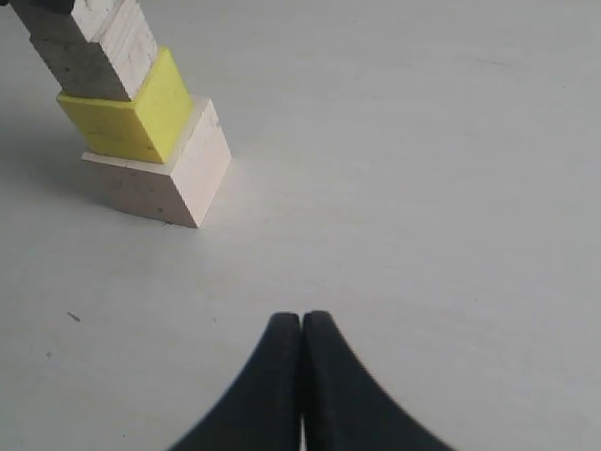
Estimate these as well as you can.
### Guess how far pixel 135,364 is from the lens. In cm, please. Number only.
39

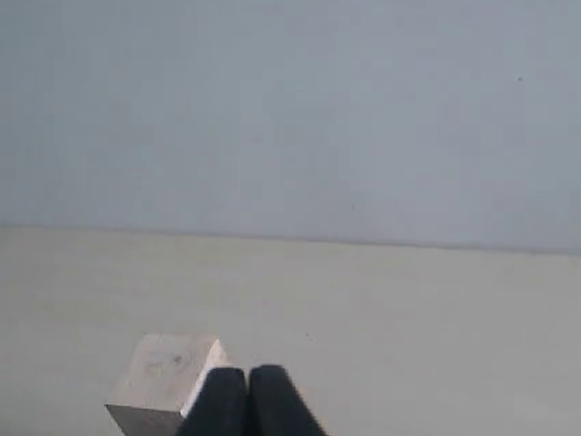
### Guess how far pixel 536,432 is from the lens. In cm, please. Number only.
48

